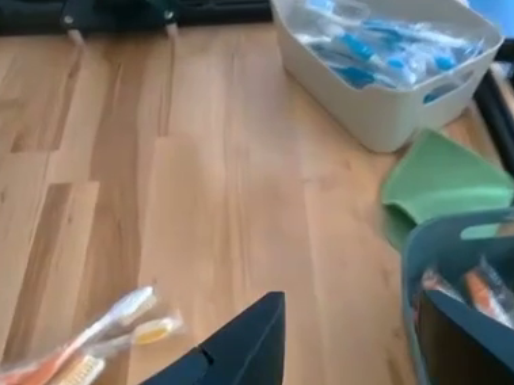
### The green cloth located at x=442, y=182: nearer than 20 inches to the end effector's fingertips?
Yes

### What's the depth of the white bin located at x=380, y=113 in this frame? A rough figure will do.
About 14 inches

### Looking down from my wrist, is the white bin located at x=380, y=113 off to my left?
No

